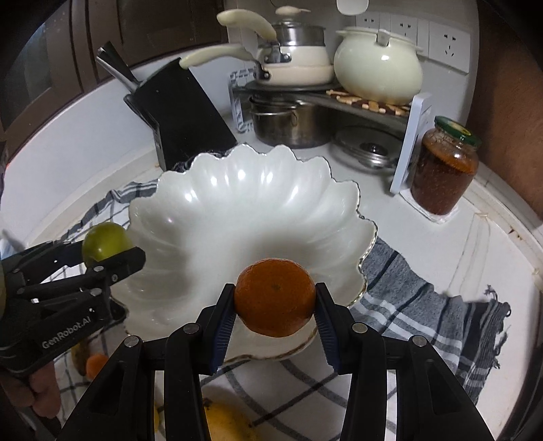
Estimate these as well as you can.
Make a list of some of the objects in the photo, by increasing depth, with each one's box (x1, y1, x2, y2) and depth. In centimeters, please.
- wooden trivet: [326, 89, 410, 118]; 28.3 cm
- white scalloped bowl: [112, 145, 377, 362]; 28.4 cm
- black knife block: [124, 58, 237, 171]; 33.2 cm
- stainless steel pot: [250, 97, 332, 148]; 37.4 cm

